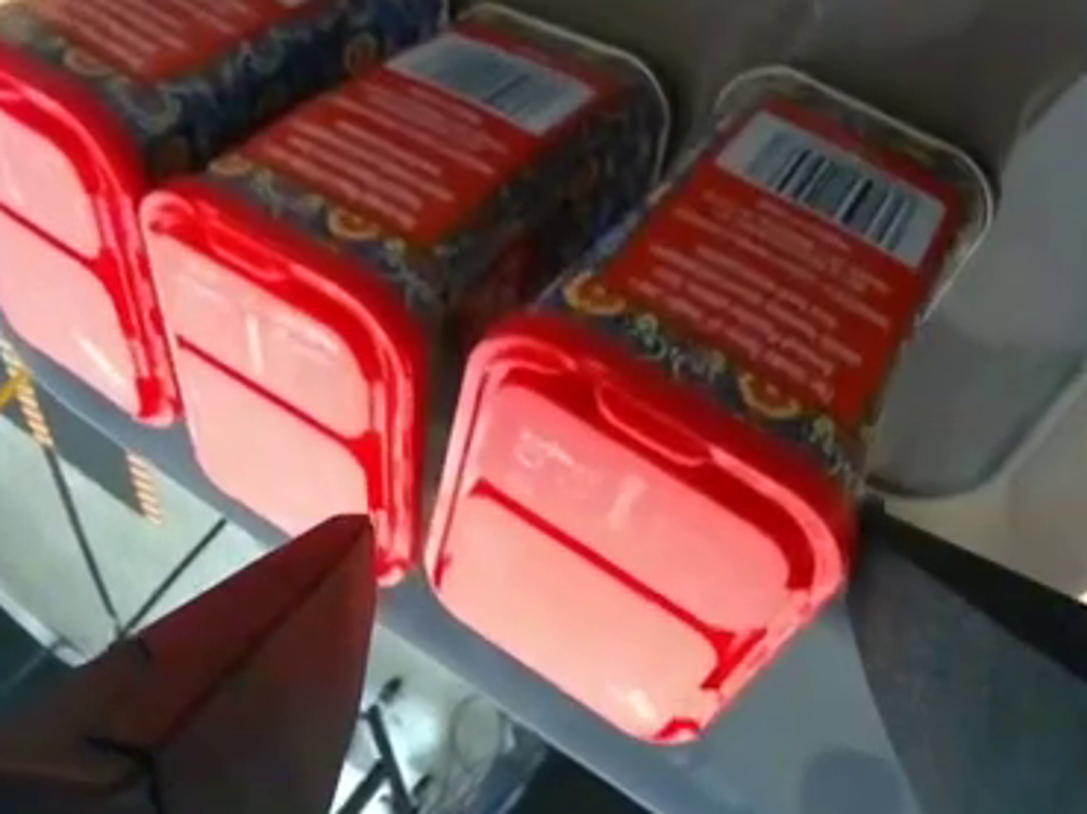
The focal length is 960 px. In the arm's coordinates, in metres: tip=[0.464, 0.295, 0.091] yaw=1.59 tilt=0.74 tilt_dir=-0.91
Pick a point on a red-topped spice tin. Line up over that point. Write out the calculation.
Red-topped spice tin: pixel (403, 207)
Where the gripper would land: (640, 529)
Gap right in the picture ≈ -0.050 m
Gap up in the picture ≈ 0.016 m
Picture right, in the arm's axes = (cos(yaw), sin(yaw)) = (cos(1.59), sin(1.59)) = (-0.019, 1.000)
Picture up, in the arm's axes = (-sin(yaw), cos(yaw)) = (-1.000, -0.019)
Move = gap right · picture right + gap up · picture up = -0.050 · (-0.019, 1.000) + 0.016 · (-1.000, -0.019) = (-0.015, -0.050) m
Target = tip + move = (0.464, 0.295) + (-0.015, -0.050) = (0.449, 0.245) m
Length of the move = √((-0.015)² + (-0.050)²) = 0.052 m
Lined up before the move (within 0.02 m)? 0.052 ≥ 0.02, so no
